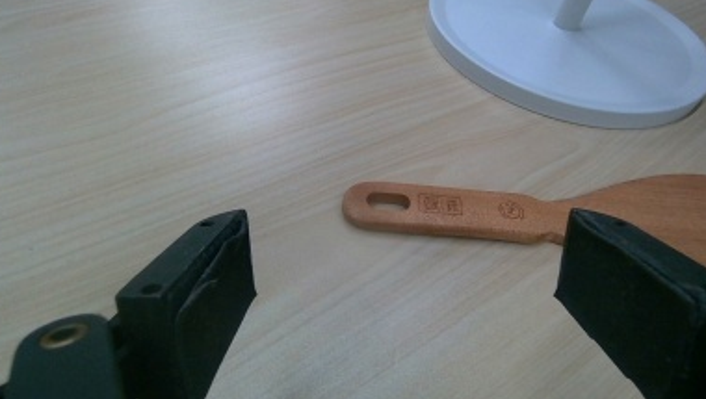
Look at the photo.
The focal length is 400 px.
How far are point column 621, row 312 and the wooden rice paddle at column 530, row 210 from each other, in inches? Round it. 5 inches
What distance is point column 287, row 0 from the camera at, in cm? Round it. 31 centimeters
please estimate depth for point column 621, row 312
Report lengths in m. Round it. 0.07 meters
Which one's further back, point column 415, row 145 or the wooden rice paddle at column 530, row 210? Point column 415, row 145
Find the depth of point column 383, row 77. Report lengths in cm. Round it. 25 centimeters
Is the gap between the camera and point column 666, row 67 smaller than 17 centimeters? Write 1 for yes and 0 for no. 0
